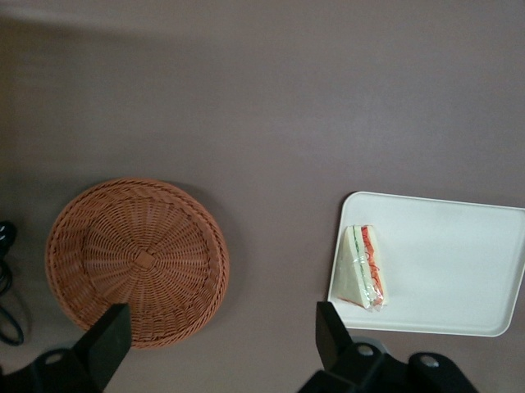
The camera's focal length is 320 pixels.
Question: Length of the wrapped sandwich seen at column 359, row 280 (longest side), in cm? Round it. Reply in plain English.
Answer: Approximately 14 centimetres.

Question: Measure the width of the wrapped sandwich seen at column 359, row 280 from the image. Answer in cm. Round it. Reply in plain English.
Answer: 8 centimetres wide.

